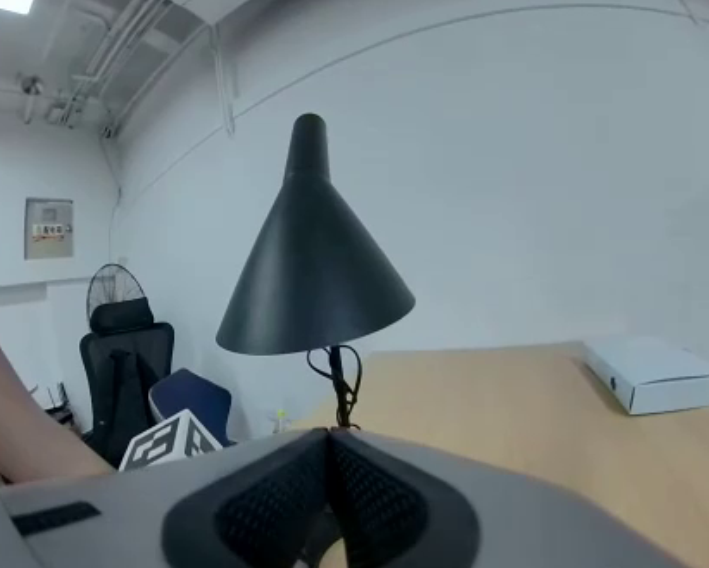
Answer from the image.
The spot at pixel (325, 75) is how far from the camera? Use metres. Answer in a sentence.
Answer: From the viewpoint of this photo, the spot at pixel (325, 75) is 1.113 metres away.
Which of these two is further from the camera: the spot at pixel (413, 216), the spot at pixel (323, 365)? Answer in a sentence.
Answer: In terms of distance to the camera, between the spot at pixel (413, 216) and the spot at pixel (323, 365) the larger belongs to the spot at pixel (323, 365).
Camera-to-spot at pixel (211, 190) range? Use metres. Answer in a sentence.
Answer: From the lens, the spot at pixel (211, 190) is about 1.439 metres away.
